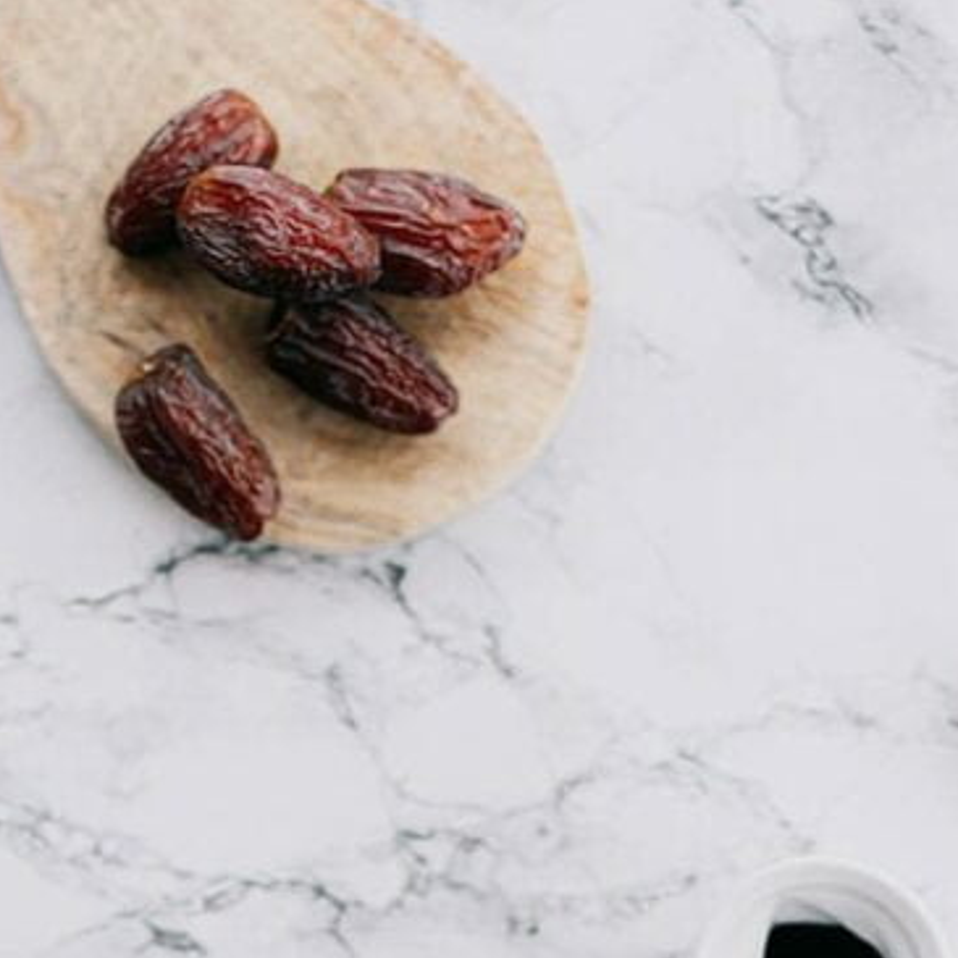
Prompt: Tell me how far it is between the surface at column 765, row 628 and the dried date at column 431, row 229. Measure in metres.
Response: 0.133 metres.

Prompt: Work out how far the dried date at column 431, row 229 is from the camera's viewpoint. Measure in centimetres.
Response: 69.9 centimetres.

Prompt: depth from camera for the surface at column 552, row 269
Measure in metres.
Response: 0.725 metres.

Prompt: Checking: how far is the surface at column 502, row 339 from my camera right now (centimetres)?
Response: 72.5 centimetres.

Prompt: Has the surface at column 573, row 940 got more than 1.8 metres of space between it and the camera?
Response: No.

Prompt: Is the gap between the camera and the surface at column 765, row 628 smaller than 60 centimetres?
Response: No.

